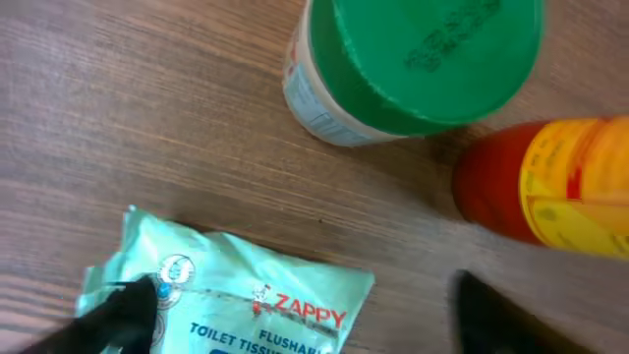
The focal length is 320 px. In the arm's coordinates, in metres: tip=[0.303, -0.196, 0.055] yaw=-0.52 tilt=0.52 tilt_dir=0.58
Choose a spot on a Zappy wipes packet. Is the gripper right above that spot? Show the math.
Zappy wipes packet: pixel (257, 301)
Spot straight below the gripper: (284, 252)
Offset right in the image: about -0.012 m
Offset up in the image: about -0.019 m
Image right, in the arm's axes = (cos(yaw), sin(yaw)) = (cos(-0.52), sin(-0.52)) = (0.868, -0.497)
Image up, in the arm's axes = (-sin(yaw), cos(yaw)) = (0.497, 0.868)
Move = offset right * image right + offset up * image up = -0.012 * (0.868, -0.497) + (-0.019) * (0.497, 0.868) = (-0.020, -0.011) m
Target = tip + move = (0.303, -0.196) + (-0.020, -0.011) = (0.283, -0.207) m
Length of the move = sqrt((-0.020)^2 + (-0.011)^2) = 0.023 m
Lined up (within 0.02 m)? 0.023 >= 0.02, so no
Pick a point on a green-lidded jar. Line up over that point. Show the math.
Green-lidded jar: pixel (405, 67)
Spot straight below the gripper: (284, 252)
Offset right in the image: about 0.022 m
Offset up in the image: about 0.064 m
Image right, in the arm's axes = (cos(yaw), sin(yaw)) = (cos(-0.52), sin(-0.52)) = (0.868, -0.497)
Image up, in the arm's axes = (-sin(yaw), cos(yaw)) = (0.497, 0.868)
Move = offset right * image right + offset up * image up = 0.022 * (0.868, -0.497) + 0.064 * (0.497, 0.868) = (0.051, 0.045) m
Target = tip + move = (0.303, -0.196) + (0.051, 0.045) = (0.354, -0.151) m
Length of the move = sqrt(0.051^2 + 0.045^2) = 0.068 m
Lined up to begin with (within 0.02 m)? 0.068 >= 0.02, so no
